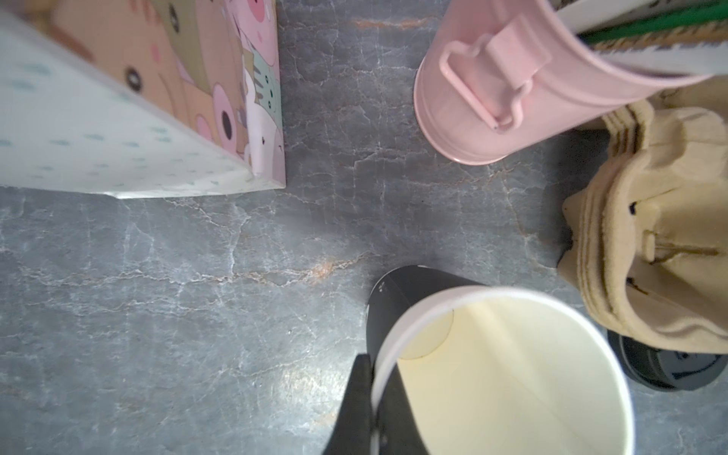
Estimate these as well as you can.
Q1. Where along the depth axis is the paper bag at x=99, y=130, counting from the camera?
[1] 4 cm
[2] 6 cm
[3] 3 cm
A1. 2

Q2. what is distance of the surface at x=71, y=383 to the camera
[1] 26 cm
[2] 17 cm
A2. 2

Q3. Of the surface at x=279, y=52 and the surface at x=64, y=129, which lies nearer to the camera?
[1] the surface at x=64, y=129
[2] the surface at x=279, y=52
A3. 1

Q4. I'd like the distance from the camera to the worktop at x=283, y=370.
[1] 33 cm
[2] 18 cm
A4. 2

